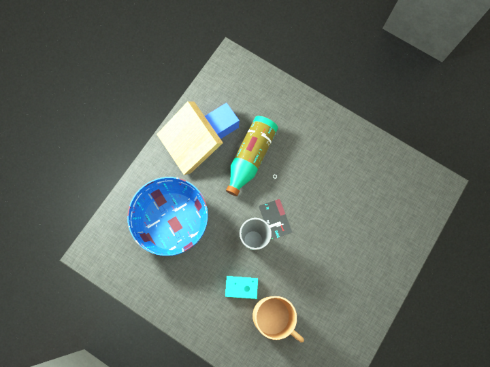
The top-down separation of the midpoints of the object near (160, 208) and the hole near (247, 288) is 23.5 centimeters.
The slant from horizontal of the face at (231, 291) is 0°.
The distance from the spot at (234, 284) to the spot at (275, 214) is 19.2 centimeters.
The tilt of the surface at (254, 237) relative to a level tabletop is 0°.
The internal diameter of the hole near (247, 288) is 1.4 centimeters.
